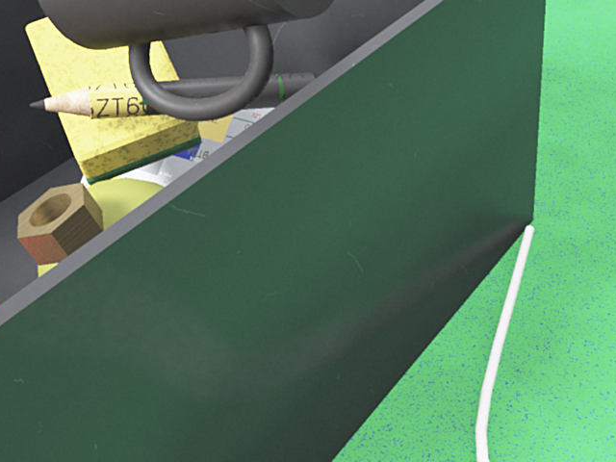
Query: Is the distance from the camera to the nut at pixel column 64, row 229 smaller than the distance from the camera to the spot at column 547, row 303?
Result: yes
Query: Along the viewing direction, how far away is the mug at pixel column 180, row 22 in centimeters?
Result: around 42.2 cm
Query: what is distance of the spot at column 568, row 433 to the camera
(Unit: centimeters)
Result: around 44.9 cm
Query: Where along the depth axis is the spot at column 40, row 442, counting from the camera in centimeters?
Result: around 28.3 cm
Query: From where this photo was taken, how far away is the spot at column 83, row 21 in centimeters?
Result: around 44.1 cm
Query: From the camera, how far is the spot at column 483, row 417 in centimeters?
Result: around 45.4 cm
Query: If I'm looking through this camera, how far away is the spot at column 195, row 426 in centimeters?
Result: around 34.7 cm
